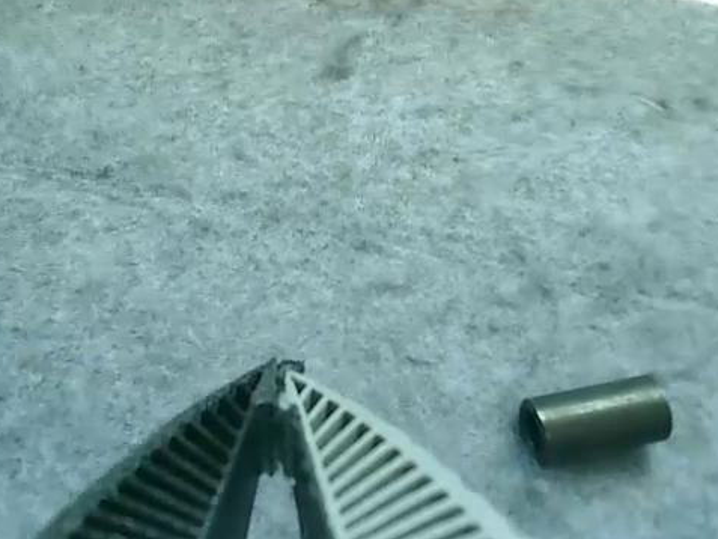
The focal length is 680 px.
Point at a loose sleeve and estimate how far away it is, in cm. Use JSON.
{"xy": [596, 419], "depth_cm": 17.3}
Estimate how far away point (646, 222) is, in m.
0.219
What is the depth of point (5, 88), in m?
0.257
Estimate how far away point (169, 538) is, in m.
0.087
